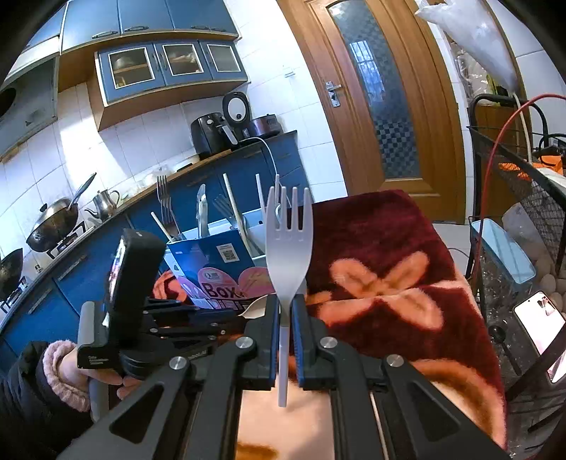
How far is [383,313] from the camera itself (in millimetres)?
203

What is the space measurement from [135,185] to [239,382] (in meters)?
1.169

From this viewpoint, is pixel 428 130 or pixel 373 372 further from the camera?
pixel 428 130

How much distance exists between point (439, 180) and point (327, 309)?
1327 mm

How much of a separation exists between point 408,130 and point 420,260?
3.878 ft

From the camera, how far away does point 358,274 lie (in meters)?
0.280

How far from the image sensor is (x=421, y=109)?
2.885ft

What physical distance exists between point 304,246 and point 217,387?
0.319 feet

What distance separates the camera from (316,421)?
132 millimetres

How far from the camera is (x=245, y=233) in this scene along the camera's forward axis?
28.8 centimetres

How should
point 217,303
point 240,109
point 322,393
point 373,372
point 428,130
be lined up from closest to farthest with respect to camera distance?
point 373,372, point 322,393, point 217,303, point 428,130, point 240,109

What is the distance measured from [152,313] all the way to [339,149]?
55.99 inches

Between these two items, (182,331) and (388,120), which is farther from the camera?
(388,120)

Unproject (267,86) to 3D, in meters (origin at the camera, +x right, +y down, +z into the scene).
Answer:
(-0.120, -1.168, 1.281)

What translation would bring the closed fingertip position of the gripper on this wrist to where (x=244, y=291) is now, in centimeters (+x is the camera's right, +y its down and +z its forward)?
(-4.8, 1.9, 12.9)

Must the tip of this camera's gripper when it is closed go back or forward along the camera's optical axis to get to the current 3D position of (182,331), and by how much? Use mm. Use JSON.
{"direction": "forward", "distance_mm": 35}

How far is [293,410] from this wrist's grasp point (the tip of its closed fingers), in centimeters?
10.6

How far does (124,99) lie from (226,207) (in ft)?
3.428

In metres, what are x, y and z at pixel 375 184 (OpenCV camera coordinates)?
(0.615, -0.413, 1.322)

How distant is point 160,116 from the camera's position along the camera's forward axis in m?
1.089

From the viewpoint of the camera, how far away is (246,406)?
0.160 m

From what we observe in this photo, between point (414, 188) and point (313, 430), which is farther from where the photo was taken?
point (414, 188)

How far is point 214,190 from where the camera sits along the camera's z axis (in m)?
0.953

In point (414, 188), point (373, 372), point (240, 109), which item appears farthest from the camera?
point (240, 109)

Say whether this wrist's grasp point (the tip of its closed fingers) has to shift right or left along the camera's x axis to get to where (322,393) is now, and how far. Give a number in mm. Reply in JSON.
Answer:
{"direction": "right", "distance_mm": 33}

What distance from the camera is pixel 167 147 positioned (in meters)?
1.177

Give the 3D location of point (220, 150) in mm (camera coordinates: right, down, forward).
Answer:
(-371, -562, 1153)
